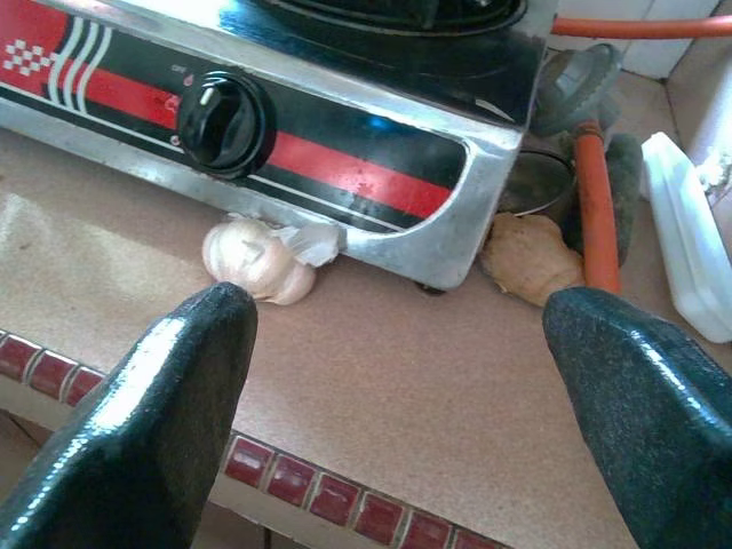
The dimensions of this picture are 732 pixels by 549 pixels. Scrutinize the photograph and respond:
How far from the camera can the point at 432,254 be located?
22.6 centimetres

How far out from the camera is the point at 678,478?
6.2 centimetres

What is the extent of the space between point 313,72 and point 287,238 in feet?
0.257

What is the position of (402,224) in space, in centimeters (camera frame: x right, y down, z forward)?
(1.6, -2.2, 22.4)

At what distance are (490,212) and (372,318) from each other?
0.257ft

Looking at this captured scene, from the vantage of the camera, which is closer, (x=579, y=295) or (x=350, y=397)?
(x=579, y=295)

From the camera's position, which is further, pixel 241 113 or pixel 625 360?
pixel 241 113

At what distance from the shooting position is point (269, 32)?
0.740ft

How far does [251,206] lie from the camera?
0.234m

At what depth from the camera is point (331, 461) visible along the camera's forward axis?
0.616 ft

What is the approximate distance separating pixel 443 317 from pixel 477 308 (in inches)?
0.85

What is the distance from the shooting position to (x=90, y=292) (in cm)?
22.4

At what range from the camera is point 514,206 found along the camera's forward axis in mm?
273

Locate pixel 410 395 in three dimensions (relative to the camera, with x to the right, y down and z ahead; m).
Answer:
(0.019, 0.057, 0.212)

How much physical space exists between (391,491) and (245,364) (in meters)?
0.119

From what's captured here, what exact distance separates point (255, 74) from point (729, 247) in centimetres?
31.1

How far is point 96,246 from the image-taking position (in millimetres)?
242

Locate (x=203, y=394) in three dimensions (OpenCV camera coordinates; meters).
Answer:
(-0.026, 0.019, 0.071)

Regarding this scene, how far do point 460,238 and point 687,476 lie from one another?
0.167m

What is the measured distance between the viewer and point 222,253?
0.223 metres

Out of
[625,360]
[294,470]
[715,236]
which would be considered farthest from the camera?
[715,236]

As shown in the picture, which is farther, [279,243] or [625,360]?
[279,243]

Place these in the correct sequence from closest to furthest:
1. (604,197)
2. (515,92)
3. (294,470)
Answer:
(294,470) → (515,92) → (604,197)
